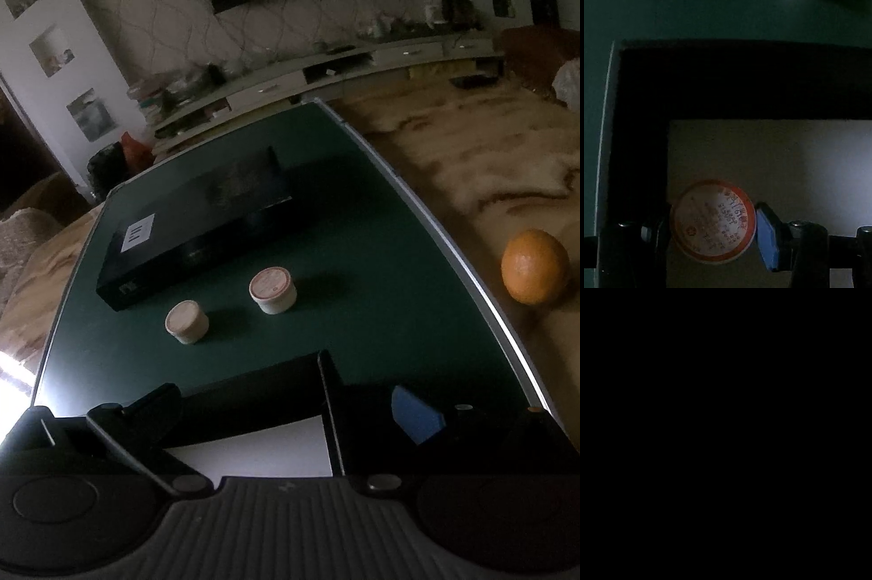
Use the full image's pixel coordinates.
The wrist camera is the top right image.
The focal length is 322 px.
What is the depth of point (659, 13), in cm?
22.0
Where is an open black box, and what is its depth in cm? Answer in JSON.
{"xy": [790, 80], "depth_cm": 16.5}
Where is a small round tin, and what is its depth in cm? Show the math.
Pixel: (711, 221)
Edge pixels: (713, 180), (713, 264)
Size in the image = 264 - 180 = 84 px
Actual size ≈ 3.7 cm
Distance from the camera = focal length · actual size / size in the image = 322 · 3.7 / 84 = 14.2 cm
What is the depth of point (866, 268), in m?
0.071
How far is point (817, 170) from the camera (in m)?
0.184
